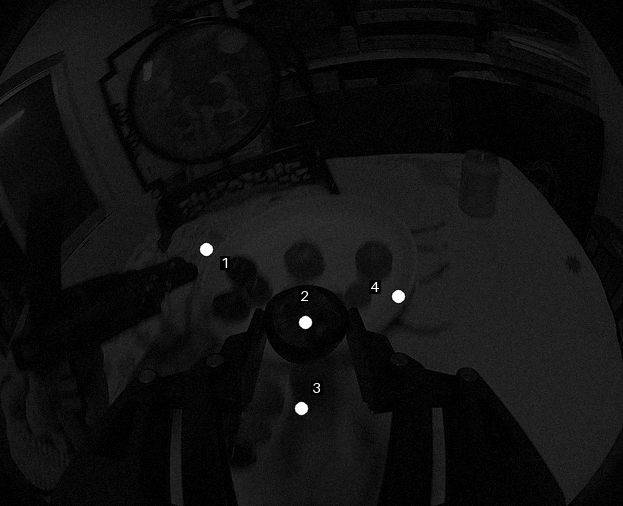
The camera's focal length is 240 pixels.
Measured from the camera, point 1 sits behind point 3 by 0.216 m.
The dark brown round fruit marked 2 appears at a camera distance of 0.106 m.
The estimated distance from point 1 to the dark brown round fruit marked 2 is 0.336 m.
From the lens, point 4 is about 0.211 m away.
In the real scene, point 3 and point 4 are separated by 0.134 m, point to point.
